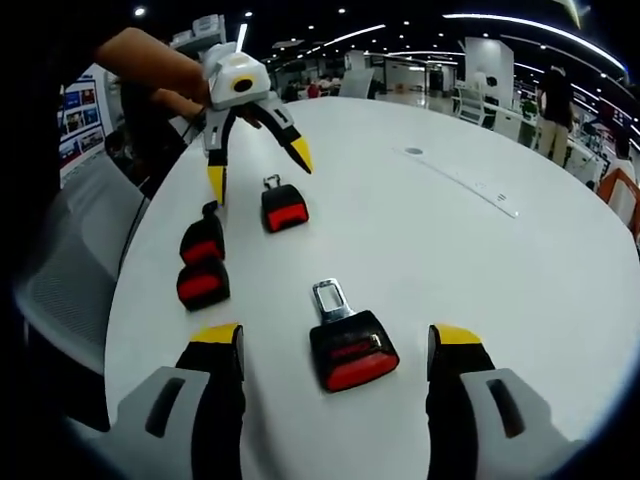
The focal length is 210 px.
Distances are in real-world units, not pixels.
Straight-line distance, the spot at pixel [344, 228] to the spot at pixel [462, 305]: 14.7 cm.
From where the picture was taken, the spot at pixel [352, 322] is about 12.4 cm away.
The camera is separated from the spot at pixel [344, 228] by 23.6 cm.
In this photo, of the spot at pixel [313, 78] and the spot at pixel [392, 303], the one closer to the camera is the spot at pixel [392, 303].
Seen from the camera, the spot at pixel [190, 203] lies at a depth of 33.8 cm.
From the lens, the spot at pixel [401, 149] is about 41.9 cm away.
